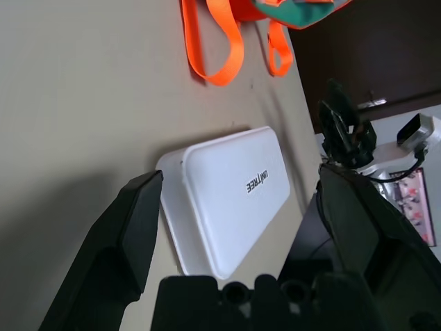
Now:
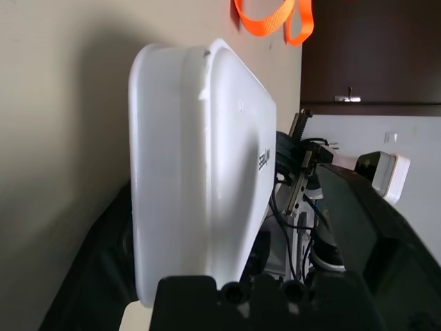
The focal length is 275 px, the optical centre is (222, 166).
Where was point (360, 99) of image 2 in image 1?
[385, 100]
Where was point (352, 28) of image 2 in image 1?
[354, 38]
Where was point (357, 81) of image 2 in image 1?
[376, 84]
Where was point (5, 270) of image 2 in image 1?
out of view
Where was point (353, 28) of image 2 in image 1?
[355, 37]
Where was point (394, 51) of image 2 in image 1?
[405, 44]
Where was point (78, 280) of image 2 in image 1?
on the gripper
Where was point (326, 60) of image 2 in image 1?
[338, 74]
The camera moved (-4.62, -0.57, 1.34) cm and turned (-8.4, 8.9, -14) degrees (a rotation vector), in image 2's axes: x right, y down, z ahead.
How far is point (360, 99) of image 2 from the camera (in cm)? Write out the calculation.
Same point in image 1: (385, 100)
Lens distortion: small
With the camera's turn undone = (385, 100) rotated by (8.4, -8.9, 14) degrees = (351, 98)
Parallax in x = 351 - 360 = -9 px, too small to triangulate
Depth ≈ 188.0 cm
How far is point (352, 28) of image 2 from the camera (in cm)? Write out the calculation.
Same point in image 1: (354, 38)
Lens distortion: small
With the camera's turn undone = (354, 38) rotated by (8.4, -8.9, 14) degrees = (343, 29)
Parallax in x = 343 - 352 = -9 px, too small to triangulate
Depth ≈ 180.2 cm
